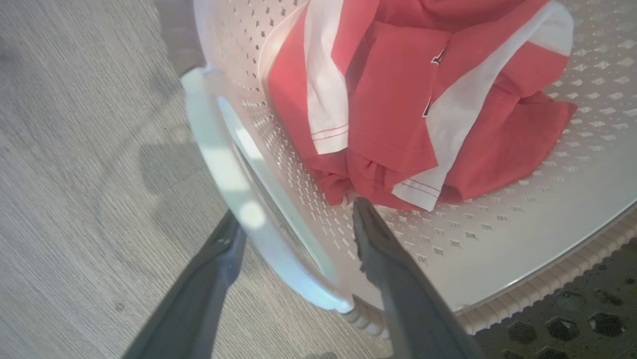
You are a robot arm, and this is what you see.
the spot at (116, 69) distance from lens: 21.0 centimeters
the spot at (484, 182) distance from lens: 20.3 centimeters
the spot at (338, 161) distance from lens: 20.9 centimeters
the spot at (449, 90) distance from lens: 16.8 centimeters
